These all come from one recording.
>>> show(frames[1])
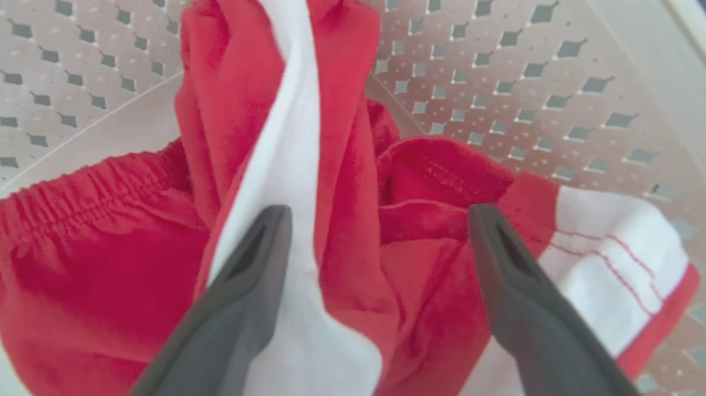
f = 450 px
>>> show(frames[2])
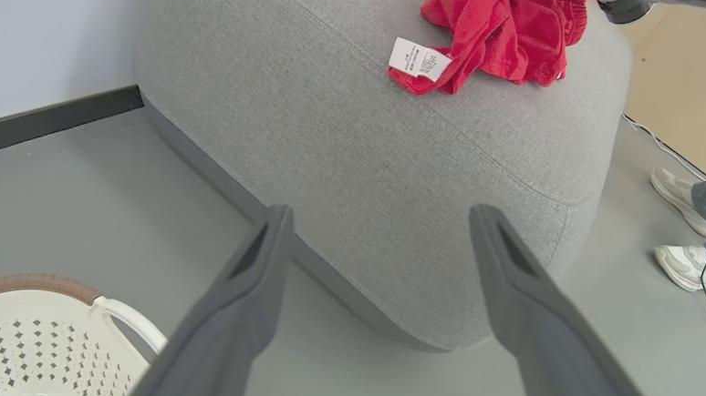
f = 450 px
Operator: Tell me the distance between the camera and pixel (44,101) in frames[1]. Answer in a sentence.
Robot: The depth is 148 mm.
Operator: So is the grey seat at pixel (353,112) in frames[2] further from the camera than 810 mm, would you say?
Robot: No.
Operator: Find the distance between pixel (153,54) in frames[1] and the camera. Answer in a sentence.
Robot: The camera is 161 mm from pixel (153,54) in frames[1].
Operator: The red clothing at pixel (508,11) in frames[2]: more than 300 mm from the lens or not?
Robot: Yes.
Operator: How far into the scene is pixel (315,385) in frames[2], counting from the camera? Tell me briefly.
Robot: Roughly 519 mm from the viewpoint.
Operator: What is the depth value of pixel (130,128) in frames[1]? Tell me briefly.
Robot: Around 172 mm.
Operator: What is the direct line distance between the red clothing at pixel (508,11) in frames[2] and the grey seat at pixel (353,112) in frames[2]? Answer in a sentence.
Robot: My estimate is 161 mm.
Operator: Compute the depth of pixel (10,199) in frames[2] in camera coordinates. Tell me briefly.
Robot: About 516 mm.
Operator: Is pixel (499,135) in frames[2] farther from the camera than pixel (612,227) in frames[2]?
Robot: No.
